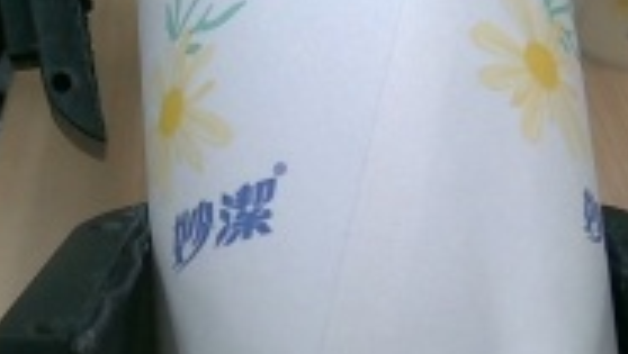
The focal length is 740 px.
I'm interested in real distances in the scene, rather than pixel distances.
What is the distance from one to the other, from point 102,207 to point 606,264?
0.248 metres

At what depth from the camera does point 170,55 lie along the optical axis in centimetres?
8.6

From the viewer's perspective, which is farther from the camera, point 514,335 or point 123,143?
point 123,143

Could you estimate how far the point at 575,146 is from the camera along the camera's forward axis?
83 mm

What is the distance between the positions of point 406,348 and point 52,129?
0.303 meters

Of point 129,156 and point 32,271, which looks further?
point 129,156

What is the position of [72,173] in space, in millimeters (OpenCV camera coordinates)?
(-105, -1, 318)

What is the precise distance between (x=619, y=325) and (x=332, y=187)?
39mm

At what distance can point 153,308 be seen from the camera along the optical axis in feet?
0.279

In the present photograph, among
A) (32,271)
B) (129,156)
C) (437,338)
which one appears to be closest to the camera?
(437,338)

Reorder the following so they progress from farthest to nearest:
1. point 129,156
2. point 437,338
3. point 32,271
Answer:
point 129,156, point 32,271, point 437,338

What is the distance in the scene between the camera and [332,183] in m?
0.072

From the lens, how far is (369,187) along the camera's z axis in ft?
0.235

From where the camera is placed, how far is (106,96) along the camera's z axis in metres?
0.351

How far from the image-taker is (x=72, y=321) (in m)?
0.067

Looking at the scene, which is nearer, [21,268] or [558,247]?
[558,247]

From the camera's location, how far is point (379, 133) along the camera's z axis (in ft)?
0.240

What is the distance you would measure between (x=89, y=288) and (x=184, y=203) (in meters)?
0.014

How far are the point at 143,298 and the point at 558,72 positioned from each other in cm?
5.4

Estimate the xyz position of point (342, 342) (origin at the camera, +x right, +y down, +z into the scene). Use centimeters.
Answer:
(0.3, 1.6, 6.8)

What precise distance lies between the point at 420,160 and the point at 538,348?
0.021 metres

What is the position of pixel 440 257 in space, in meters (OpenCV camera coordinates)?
(0.012, 0.008, 0.069)

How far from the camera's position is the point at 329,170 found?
0.073 m
